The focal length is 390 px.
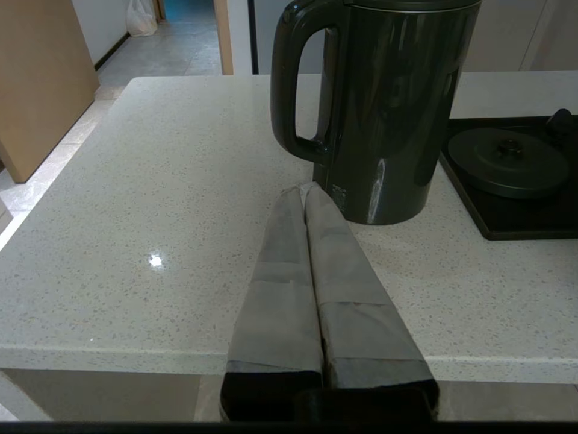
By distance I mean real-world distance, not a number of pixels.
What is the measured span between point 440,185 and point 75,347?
44.7 centimetres

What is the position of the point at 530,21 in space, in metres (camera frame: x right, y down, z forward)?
(1.017, -0.829, 1.712)

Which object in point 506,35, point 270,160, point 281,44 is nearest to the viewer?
point 281,44

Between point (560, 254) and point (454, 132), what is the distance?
0.745ft

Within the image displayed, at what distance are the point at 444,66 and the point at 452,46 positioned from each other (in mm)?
16

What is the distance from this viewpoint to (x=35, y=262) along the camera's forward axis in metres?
0.403

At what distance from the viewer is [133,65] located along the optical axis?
2.669 meters

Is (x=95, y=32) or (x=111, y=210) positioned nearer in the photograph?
(x=111, y=210)

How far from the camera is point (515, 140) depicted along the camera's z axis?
54.0 cm

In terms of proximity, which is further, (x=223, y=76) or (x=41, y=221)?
(x=223, y=76)

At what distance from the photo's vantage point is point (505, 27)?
1716 millimetres

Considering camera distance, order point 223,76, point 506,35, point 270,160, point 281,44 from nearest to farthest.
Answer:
point 281,44 → point 270,160 → point 223,76 → point 506,35

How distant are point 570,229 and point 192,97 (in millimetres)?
589

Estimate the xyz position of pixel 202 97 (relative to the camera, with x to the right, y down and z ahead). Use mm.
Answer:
(-158, -213, 693)

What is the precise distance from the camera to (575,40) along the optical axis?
151.1 centimetres

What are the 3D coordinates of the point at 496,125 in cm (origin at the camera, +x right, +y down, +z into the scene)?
(30.4, -13.5, 59.3)

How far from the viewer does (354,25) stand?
33.6 centimetres

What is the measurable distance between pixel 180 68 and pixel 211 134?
2.302m

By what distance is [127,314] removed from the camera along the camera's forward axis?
1.175 feet

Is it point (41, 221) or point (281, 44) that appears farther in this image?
point (41, 221)

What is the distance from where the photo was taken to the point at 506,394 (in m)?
1.056

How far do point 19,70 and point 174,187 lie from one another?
5.592 feet

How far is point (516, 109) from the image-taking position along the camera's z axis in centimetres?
65.5
